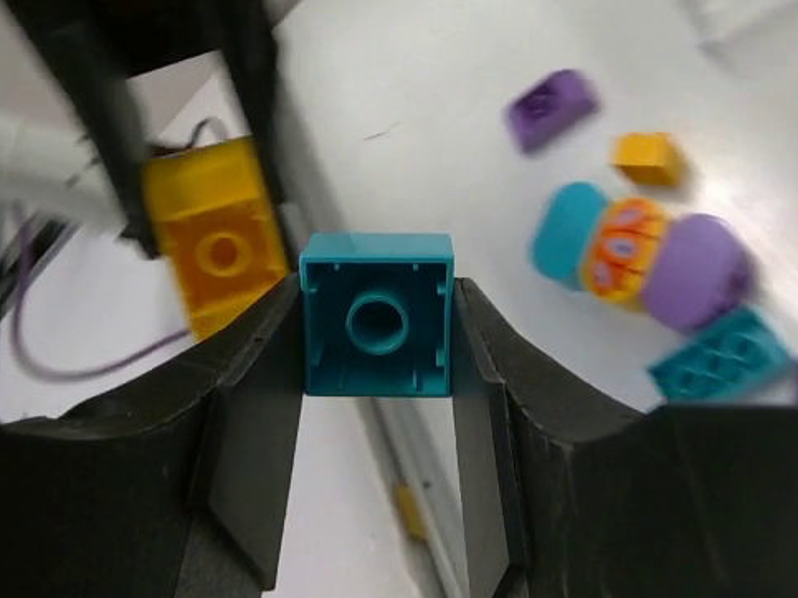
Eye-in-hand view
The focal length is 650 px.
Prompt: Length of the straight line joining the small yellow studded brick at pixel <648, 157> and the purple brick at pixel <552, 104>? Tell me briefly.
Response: About 9.2 centimeters.

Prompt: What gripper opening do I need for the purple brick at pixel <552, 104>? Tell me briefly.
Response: I'd put it at 3.7 centimeters.

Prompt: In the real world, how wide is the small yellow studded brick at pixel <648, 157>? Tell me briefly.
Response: Roughly 4.0 centimeters.

